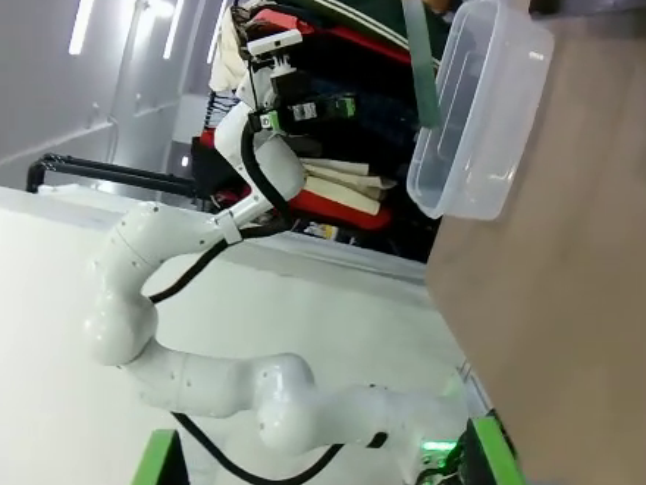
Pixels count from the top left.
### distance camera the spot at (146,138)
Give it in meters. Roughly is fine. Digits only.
5.27

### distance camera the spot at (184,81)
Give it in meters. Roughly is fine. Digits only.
6.24

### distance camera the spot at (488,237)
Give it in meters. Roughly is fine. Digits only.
0.77

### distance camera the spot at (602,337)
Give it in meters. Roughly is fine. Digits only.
0.45

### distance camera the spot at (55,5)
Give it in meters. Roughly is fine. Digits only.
2.48

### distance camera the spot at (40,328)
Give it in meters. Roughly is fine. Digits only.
2.00

